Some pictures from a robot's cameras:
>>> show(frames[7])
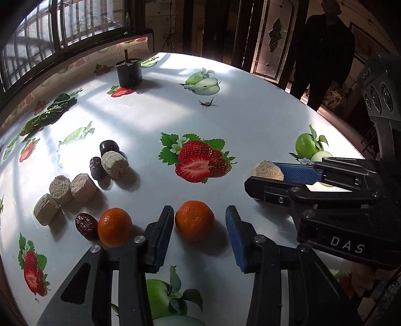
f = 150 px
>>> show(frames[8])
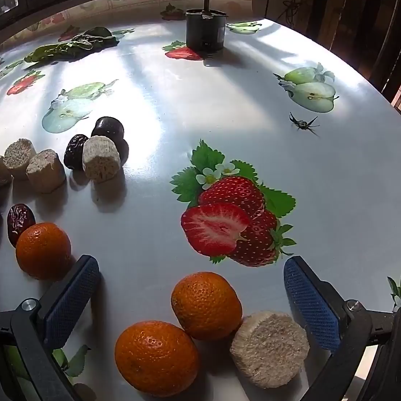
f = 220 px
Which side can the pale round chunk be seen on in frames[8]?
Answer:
right
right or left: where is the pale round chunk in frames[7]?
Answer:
left
